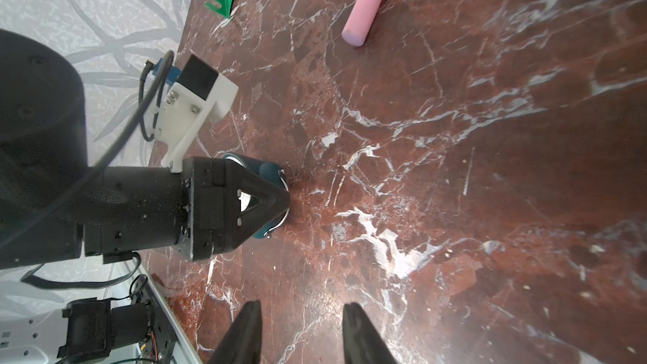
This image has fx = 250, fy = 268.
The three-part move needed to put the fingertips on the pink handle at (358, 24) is 6 cm to the right, 10 cm up and 23 cm forward.
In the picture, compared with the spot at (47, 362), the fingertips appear higher.
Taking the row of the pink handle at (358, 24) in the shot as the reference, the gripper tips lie below it.
